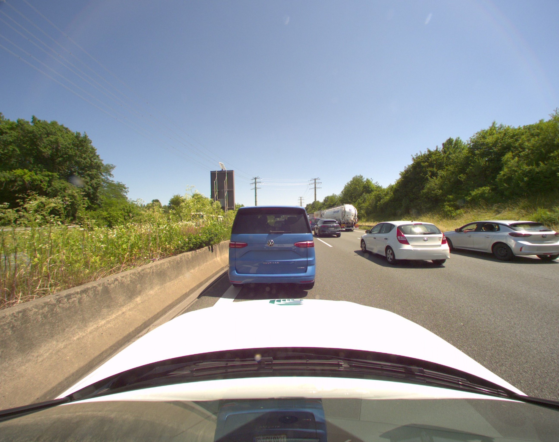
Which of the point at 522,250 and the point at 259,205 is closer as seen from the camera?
the point at 259,205

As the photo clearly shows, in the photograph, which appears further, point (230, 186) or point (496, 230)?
point (230, 186)

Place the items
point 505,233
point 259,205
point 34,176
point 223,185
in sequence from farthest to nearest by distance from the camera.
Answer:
point 34,176, point 223,185, point 505,233, point 259,205

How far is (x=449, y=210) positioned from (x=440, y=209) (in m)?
3.15

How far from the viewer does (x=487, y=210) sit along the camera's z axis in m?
20.8

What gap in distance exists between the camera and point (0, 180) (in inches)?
1173

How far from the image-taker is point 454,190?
91.8ft

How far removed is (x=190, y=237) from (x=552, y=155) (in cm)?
2712

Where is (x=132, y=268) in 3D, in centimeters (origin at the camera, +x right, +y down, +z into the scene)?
(-268, 85, 372)

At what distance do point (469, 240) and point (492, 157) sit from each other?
23.4 metres

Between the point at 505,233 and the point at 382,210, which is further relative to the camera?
the point at 382,210

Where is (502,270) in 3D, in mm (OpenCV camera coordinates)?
(6254, 1439, 5962)

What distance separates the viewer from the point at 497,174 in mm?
23212

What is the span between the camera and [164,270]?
13.0 ft

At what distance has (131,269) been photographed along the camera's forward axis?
342cm

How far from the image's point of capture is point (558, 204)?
15.4 meters

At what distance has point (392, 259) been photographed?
7.01 meters

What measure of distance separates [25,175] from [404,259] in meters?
50.4

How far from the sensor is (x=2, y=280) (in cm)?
208

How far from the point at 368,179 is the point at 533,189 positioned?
154 ft

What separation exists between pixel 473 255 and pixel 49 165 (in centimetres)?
5548

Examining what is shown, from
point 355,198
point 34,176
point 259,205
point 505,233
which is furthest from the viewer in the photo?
point 355,198

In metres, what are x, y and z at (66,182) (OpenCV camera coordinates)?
(-37.32, -6.34, 35.97)
